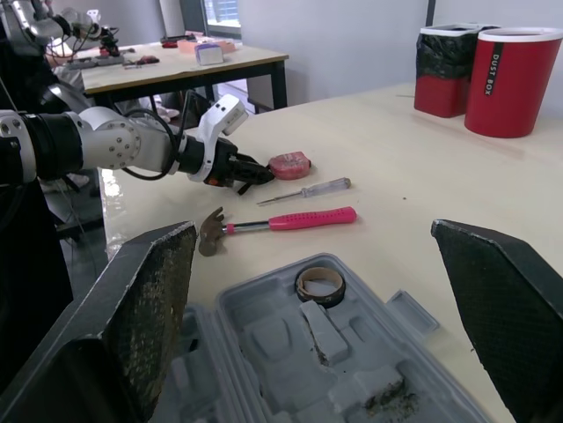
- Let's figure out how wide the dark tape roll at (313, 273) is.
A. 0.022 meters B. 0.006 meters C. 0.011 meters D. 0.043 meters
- D
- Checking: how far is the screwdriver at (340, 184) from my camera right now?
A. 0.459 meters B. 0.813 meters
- A
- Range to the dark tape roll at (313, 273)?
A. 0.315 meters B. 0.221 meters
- A
